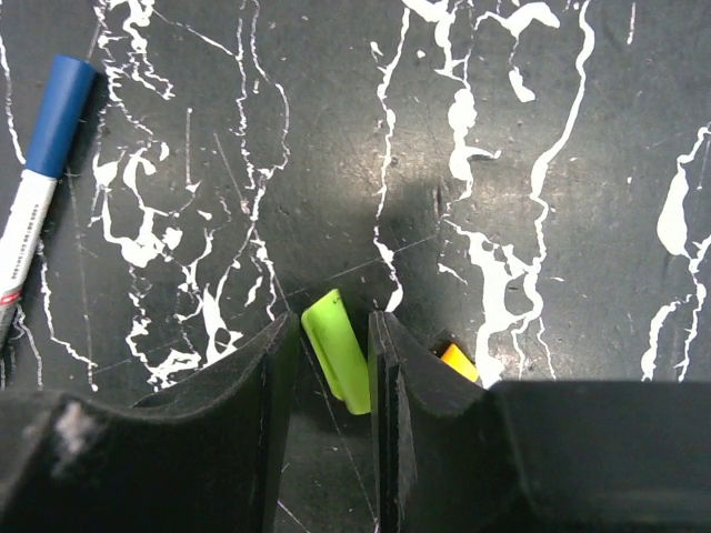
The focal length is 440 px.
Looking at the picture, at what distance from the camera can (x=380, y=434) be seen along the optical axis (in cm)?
10.2

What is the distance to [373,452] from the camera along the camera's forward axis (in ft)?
0.527

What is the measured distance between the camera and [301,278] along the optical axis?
154mm

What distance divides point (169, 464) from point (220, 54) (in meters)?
0.138

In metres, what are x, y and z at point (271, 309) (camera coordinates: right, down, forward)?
(-0.030, 0.014, 0.157)

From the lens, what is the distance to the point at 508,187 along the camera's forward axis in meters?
0.142

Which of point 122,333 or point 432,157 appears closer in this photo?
point 432,157

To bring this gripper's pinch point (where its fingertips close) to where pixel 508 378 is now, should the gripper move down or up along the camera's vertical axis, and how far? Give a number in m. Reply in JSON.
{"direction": "down", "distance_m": 0.020}

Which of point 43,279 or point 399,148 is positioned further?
point 43,279

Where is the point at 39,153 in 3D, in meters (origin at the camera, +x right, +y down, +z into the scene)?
(-0.110, -0.040, 0.150)

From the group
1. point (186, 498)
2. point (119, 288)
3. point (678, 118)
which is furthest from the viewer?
point (119, 288)

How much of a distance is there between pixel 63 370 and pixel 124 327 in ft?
0.110

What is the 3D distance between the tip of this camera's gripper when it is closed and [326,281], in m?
0.014

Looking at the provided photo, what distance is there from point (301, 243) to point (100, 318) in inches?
3.33

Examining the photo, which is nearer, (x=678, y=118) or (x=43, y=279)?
(x=678, y=118)

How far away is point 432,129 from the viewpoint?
14.2 cm

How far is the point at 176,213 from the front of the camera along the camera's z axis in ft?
0.514

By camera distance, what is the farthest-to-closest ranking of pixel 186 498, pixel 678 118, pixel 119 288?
pixel 119 288 → pixel 678 118 → pixel 186 498

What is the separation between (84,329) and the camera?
16.8 centimetres

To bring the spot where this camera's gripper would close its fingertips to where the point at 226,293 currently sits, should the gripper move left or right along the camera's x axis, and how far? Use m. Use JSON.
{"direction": "left", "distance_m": 0.039}

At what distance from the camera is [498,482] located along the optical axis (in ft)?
0.113

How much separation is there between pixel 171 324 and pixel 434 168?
11.1 cm

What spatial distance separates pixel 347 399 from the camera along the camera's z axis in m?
0.153

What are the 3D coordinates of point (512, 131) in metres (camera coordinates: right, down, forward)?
(0.050, -0.045, 0.140)

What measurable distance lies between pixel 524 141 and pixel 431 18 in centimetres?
4.9

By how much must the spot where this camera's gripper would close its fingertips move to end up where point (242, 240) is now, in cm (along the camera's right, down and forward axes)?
(-3.2, -2.7, 0.6)

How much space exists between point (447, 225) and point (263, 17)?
0.092 meters
